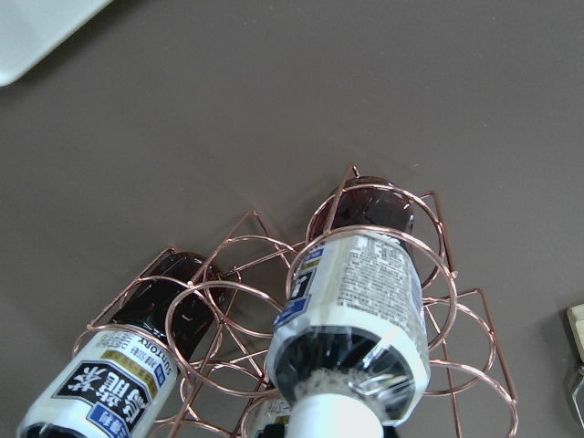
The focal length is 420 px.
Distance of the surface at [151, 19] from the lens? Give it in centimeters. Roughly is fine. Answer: The camera is 29 centimeters from the surface at [151, 19].
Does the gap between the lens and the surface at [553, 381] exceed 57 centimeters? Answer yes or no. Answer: No
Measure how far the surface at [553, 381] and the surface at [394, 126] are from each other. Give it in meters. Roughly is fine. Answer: ~0.29 meters
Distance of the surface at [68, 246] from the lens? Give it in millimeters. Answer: 385 millimeters.
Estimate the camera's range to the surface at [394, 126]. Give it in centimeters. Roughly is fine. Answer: I'd say 30 centimeters.
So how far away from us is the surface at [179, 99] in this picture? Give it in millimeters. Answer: The surface at [179, 99] sits about 312 millimeters away.
